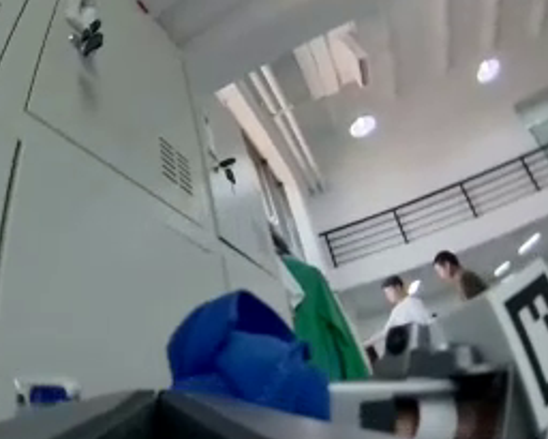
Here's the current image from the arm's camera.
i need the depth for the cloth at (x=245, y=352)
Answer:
11.8 cm
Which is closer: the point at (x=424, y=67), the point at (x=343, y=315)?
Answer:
the point at (x=343, y=315)
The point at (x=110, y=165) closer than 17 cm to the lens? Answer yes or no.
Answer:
no
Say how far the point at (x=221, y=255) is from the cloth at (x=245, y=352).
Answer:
30.6 cm
